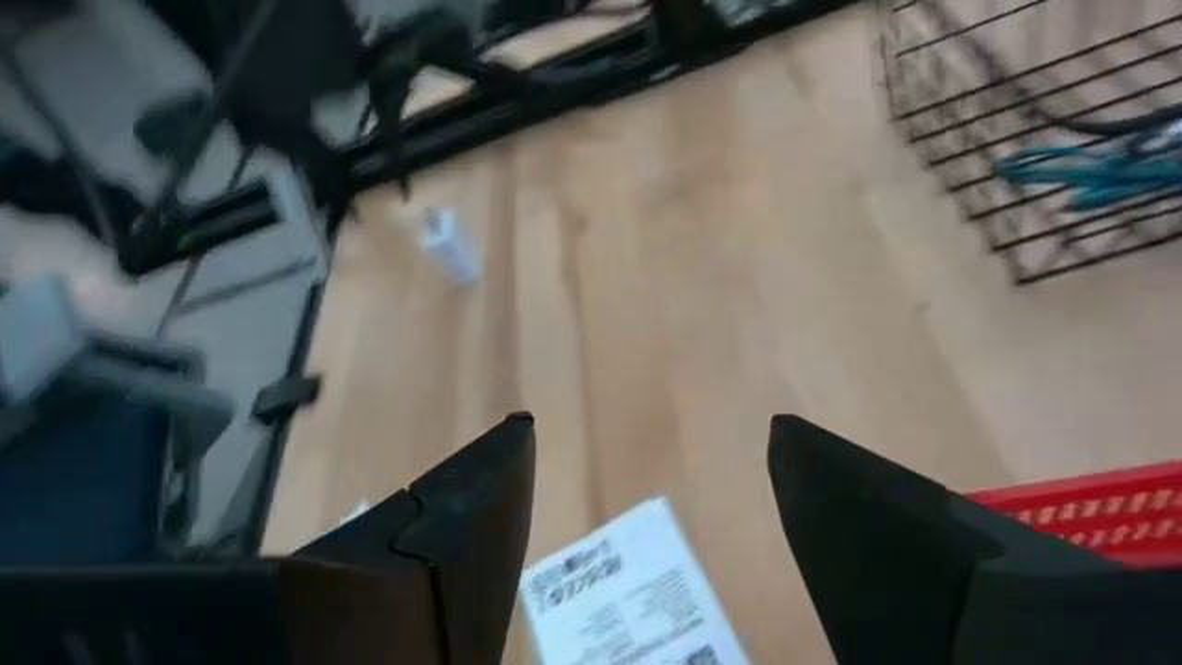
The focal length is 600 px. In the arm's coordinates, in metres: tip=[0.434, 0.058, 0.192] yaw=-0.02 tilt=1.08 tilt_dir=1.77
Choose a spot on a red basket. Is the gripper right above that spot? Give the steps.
Red basket: at (1110, 510)
Going straight down, the gripper lands at: (789, 652)
Error right in the image: about 0.121 m
Error up in the image: about 0.030 m
Image right, in the arm's axes = (cos(yaw), sin(yaw)) = (cos(-0.02), sin(-0.02)) = (1.000, -0.020)
Image up, in the arm's axes = (-sin(yaw), cos(yaw)) = (0.020, 1.000)
Move = error right * image right + error up * image up = 0.121 * (1.000, -0.020) + 0.030 * (0.020, 1.000) = (0.122, 0.028) m
New position = tip + move = (0.434, 0.058) + (0.122, 0.028) = (0.556, 0.086) m
Distance to move = sqrt(0.122^2 + 0.028^2) = 0.125 m
Lined up (within 0.02 m)? 0.125 >= 0.02, so no
